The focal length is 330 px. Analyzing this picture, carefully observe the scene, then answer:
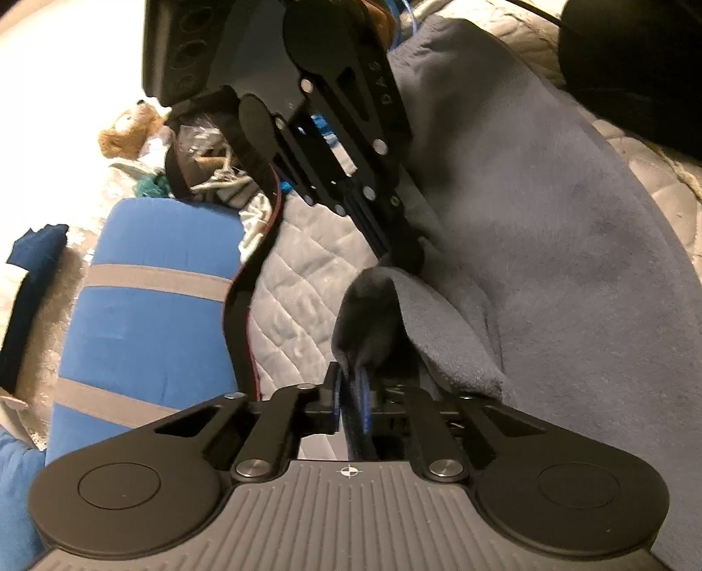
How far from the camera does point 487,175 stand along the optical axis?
16.9cm

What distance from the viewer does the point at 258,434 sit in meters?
0.075

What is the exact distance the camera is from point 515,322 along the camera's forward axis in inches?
5.33

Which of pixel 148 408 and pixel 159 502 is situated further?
pixel 148 408

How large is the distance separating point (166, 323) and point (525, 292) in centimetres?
46.9

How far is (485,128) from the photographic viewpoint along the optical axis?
177 millimetres

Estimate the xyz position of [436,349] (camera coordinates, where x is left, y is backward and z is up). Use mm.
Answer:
(-32, -115, -21)

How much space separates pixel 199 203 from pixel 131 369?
32.3cm

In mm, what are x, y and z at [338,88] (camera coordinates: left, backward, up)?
(5, -122, 89)

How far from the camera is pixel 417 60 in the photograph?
26.0 centimetres

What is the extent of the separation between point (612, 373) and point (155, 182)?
2.427 feet

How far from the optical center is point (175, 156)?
0.516 meters

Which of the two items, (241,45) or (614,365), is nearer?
(614,365)

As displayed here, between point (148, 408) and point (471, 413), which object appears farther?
point (148, 408)

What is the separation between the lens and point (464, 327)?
127mm

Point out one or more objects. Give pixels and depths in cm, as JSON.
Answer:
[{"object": "grey-blue fleece garment", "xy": [548, 219], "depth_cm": 13.0}]

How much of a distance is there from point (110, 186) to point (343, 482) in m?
0.838

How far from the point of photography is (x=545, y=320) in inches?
4.82
